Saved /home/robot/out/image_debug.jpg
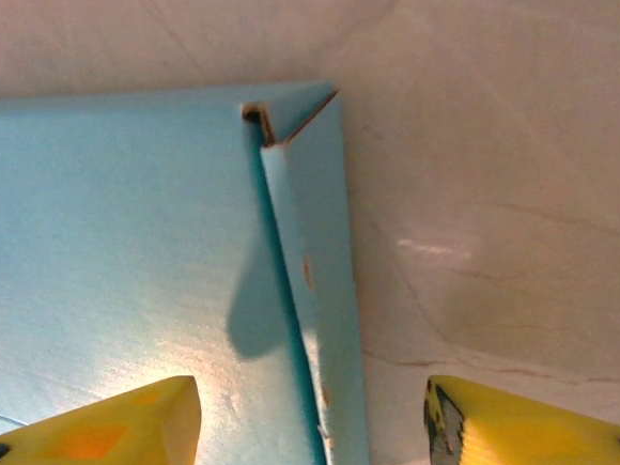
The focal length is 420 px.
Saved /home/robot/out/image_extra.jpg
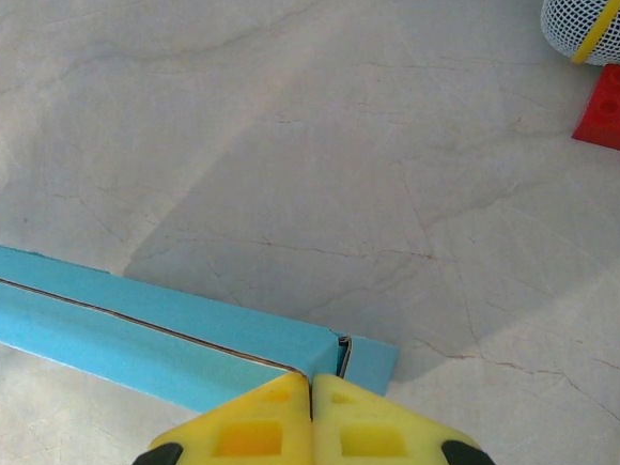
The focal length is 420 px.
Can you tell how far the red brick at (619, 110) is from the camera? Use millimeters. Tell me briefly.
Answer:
197 millimeters or so.
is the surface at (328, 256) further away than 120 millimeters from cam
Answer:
yes
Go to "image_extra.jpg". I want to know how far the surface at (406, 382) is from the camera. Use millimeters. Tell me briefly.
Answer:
Somewhere near 220 millimeters.
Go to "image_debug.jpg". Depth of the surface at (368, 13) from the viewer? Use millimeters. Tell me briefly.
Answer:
The depth is 71 millimeters.
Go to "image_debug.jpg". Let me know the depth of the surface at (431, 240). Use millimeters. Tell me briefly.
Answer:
About 88 millimeters from the camera.
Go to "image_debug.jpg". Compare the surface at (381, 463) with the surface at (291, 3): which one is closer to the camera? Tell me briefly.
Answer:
The surface at (291, 3) sits closer.
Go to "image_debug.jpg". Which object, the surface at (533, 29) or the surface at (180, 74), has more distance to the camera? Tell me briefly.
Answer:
My answer is the surface at (180, 74).
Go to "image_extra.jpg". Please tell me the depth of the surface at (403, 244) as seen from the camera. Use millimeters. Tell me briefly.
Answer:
Around 235 millimeters.
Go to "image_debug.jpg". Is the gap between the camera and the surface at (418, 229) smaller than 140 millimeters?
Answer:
yes
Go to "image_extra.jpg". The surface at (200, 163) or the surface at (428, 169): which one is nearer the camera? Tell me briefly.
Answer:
The surface at (428, 169) is closest.
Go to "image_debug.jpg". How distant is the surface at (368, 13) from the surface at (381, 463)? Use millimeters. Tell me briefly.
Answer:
Estimated: 132 millimeters.
